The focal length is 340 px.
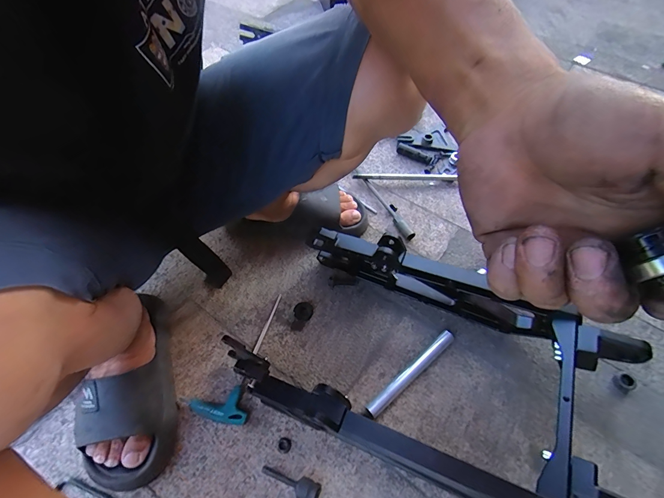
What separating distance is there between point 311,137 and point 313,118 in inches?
0.70

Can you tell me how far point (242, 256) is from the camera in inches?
24.19

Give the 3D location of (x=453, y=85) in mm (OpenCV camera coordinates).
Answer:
(64, -86, 181)

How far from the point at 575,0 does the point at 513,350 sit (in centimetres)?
141.5

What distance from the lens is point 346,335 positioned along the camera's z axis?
1.748ft

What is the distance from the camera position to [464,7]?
0.607 feet

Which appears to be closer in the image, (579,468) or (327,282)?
(579,468)

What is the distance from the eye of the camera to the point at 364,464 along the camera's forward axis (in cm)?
44.0

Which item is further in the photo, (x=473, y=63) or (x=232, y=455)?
(x=232, y=455)

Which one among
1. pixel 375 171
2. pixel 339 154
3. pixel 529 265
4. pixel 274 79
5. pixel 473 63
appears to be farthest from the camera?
pixel 375 171

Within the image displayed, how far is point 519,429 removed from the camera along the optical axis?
460 millimetres

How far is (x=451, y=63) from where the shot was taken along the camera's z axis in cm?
18.1

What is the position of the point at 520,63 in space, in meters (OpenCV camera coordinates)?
(0.087, -0.085, 0.158)

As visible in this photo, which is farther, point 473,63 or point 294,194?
point 294,194

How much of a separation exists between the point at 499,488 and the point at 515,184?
32.5 cm

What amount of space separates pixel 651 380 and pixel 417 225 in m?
0.403

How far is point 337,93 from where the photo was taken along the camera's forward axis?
27.4 centimetres

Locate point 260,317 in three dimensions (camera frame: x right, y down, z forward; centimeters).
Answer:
(-11.4, 11.0, 55.0)

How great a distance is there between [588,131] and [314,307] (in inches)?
18.35

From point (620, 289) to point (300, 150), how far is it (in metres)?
0.260

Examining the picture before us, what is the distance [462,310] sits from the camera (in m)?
0.531

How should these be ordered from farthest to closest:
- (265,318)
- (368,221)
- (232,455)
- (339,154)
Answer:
(368,221), (265,318), (232,455), (339,154)

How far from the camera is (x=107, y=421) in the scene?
0.422 meters
